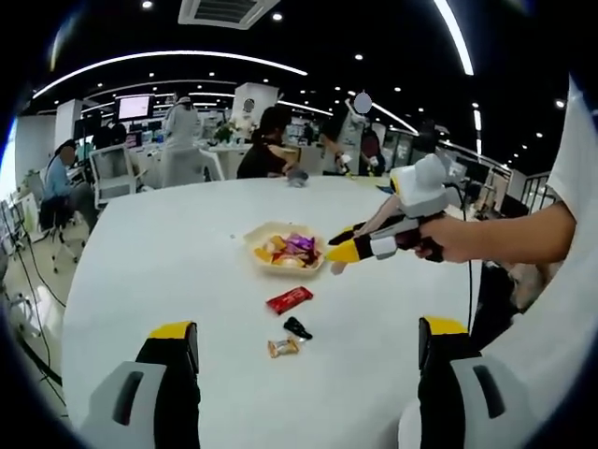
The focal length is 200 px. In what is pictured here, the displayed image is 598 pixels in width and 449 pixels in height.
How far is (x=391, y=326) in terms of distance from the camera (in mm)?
310

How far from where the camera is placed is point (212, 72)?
3469 mm

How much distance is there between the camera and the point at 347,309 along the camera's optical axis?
345mm

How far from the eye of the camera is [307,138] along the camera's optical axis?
5.26 metres

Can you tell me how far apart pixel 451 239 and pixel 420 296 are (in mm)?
241

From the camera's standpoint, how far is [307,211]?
0.74m

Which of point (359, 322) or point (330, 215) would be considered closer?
point (359, 322)

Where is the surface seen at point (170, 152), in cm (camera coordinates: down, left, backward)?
(-57.3, 100.4, -115.6)

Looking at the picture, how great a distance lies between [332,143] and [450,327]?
1.61 m

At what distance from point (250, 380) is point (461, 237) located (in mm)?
338

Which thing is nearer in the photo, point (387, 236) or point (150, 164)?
point (387, 236)

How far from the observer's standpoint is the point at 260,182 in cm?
103.3

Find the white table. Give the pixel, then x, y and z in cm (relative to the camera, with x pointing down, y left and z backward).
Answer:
(168,253), at (5.7, 33.1, -39.9)

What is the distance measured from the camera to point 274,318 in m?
0.31

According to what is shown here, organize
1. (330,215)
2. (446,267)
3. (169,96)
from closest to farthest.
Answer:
(446,267) < (330,215) < (169,96)

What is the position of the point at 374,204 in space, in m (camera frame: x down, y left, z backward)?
(-0.130, -0.361, -0.980)

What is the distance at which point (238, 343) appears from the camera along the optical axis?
250mm

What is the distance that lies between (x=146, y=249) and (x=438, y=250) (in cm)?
61.9
